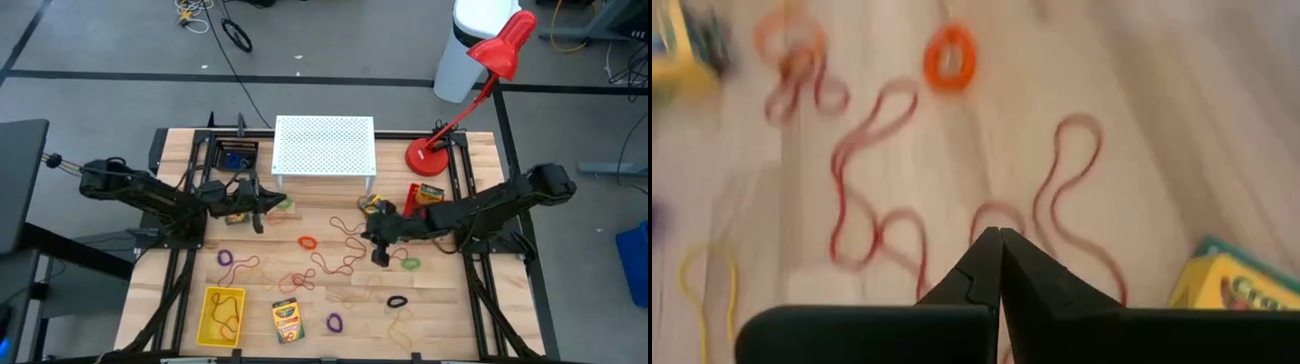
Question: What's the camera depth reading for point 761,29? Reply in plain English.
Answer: Maybe 27.8 centimeters.

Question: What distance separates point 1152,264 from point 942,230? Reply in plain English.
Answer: Straight line: 12.7 centimeters.

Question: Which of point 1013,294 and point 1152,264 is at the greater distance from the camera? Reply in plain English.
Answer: That would be point 1152,264.

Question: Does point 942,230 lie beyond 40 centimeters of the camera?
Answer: no

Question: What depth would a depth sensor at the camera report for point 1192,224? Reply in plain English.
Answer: Roughly 20.0 centimeters from the viewpoint.

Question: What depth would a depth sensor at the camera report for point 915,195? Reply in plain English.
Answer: Roughly 21.6 centimeters.

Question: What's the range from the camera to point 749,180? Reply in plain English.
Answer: Roughly 22.6 centimeters.

